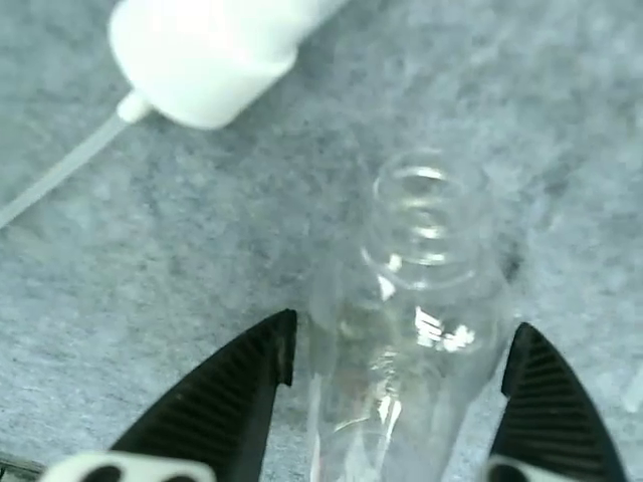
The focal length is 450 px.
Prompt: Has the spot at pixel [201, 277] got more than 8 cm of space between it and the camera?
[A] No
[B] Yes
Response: B

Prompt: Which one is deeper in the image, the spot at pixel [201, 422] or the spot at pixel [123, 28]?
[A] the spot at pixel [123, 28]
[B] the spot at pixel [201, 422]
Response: B

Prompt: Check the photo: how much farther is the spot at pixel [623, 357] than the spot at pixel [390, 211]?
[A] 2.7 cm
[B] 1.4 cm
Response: A

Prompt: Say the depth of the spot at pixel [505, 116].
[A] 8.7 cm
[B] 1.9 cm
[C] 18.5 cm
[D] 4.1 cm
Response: A

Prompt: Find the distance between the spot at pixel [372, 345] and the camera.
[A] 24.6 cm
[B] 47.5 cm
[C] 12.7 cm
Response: C

